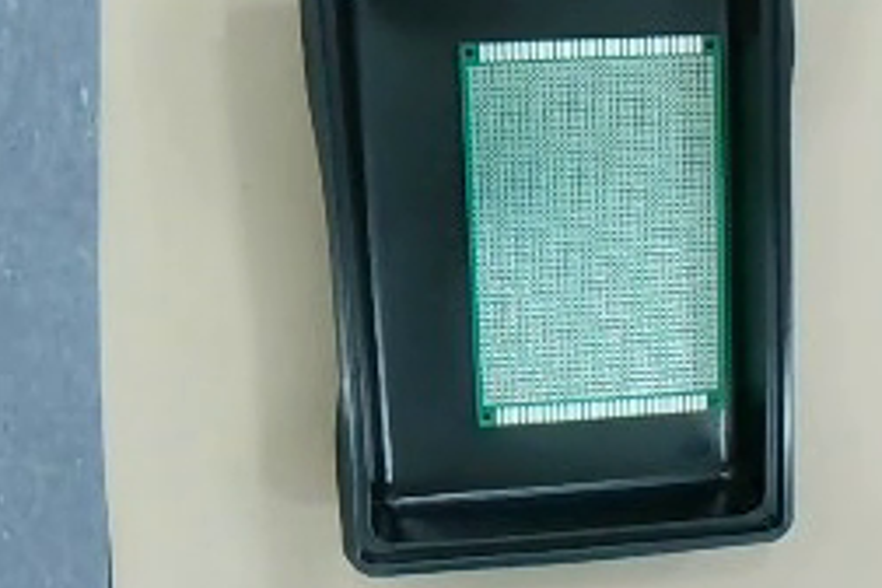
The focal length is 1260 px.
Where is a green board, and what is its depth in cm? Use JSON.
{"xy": [593, 138], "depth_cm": 38.1}
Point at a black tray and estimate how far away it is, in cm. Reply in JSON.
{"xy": [446, 491], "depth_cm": 40.0}
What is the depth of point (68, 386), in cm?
128.0
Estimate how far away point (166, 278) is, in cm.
38.2
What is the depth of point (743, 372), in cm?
38.7
